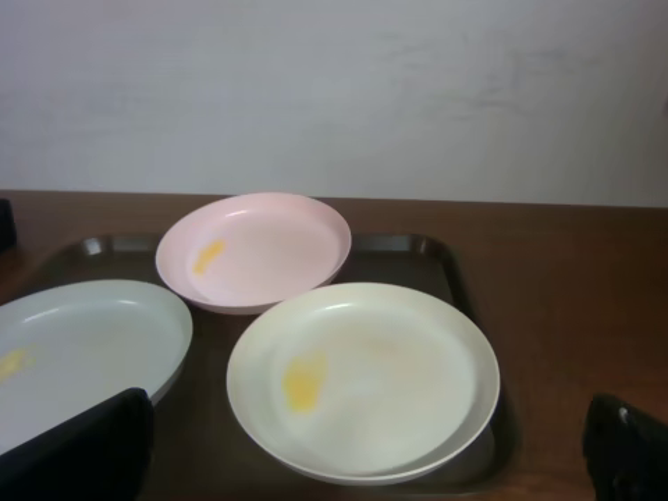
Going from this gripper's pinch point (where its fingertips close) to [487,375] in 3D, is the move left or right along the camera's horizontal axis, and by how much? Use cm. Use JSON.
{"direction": "right", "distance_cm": 10.0}

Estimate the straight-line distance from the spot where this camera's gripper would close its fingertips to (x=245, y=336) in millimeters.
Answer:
257

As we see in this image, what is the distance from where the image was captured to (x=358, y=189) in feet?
2.051

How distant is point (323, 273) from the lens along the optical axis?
438 millimetres

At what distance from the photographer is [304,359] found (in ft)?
1.126

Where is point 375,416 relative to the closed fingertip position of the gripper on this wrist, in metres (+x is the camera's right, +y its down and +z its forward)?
(0.021, 0.075, 0.201)

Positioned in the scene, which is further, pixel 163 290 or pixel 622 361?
pixel 163 290

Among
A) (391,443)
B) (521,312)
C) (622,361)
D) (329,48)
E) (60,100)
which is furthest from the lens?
(60,100)

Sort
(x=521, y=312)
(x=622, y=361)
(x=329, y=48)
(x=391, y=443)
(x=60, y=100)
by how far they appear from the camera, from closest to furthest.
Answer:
(x=391, y=443) < (x=622, y=361) < (x=521, y=312) < (x=329, y=48) < (x=60, y=100)

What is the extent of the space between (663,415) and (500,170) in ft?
1.221

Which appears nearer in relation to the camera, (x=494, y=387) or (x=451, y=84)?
(x=494, y=387)

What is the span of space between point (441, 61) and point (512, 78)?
9.0cm

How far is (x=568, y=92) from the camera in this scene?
53.3cm

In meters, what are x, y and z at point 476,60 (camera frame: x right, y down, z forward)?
(0.171, -0.229, 0.529)

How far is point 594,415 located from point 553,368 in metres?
0.276

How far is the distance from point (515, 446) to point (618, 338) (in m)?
0.155

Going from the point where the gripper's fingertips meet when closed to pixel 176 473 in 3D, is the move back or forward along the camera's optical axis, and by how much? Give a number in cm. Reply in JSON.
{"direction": "forward", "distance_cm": 17.6}

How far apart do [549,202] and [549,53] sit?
19.4 cm

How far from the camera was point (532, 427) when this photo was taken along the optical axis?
0.942ft

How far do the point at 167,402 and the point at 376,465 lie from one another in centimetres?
15.1

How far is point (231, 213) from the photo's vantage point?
1.670 feet

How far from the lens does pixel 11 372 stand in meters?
0.349

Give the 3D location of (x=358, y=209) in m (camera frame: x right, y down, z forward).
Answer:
(0.033, -0.054, 0.597)

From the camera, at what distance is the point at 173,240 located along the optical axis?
465mm

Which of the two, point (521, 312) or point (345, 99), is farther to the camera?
point (345, 99)

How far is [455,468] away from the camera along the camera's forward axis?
10.45 inches

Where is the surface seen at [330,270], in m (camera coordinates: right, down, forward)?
(-0.003, 0.019, 0.437)
